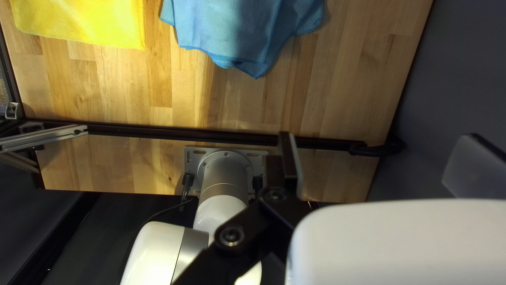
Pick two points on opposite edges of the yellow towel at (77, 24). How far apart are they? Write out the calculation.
Actual size ≈ 21.2 cm
Edge pixels: (15, 24), (143, 24)
Size in the image = 143 - 15 = 128 px
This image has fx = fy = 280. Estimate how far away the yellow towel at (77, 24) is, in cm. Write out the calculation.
Depth = focal length * actual size / size in the image = 280 * 21.2 / 128 = 46.4 cm
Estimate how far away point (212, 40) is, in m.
0.492
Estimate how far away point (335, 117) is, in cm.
60.6
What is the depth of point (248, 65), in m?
0.531
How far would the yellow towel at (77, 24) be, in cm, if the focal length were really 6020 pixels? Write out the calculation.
Depth = focal length * actual size / size in the image = 6020 * 21.2 / 128 = 997.1 cm
